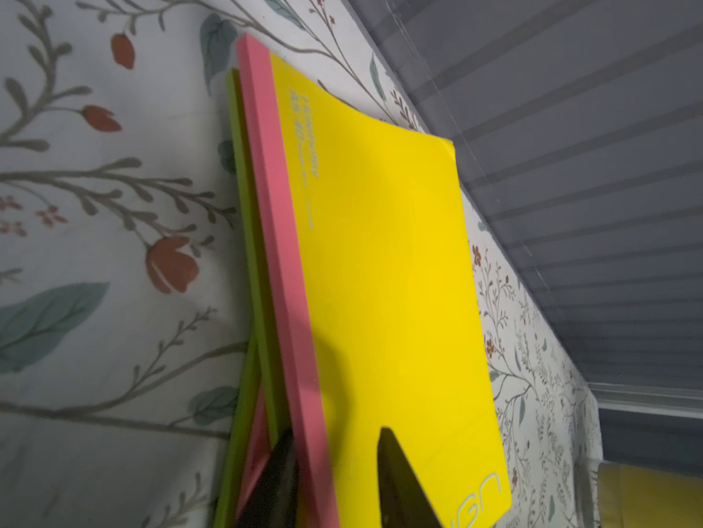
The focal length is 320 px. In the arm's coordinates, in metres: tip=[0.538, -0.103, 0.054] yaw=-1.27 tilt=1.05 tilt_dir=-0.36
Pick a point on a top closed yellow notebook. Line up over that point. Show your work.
Top closed yellow notebook: pixel (389, 275)
Spot straight below the gripper: (332, 443)
Error right in the picture ~ 0.037 m
Error up in the picture ~ 0.055 m
Picture right, in the arm's axes = (cos(yaw), sin(yaw)) = (cos(-1.27), sin(-1.27)) = (0.296, -0.955)
Picture up, in the arm's axes = (-sin(yaw), cos(yaw)) = (0.955, 0.296)
Move = error right * picture right + error up * picture up = 0.037 * (0.296, -0.955) + 0.055 * (0.955, 0.296) = (0.063, -0.019) m
Target = tip + move = (0.538, -0.103) + (0.063, -0.019) = (0.601, -0.122) m
Length of the move = sqrt(0.063**2 + (-0.019)**2) = 0.066 m
Lined up before the move (within 0.02 m)? 0.066 >= 0.02, so no
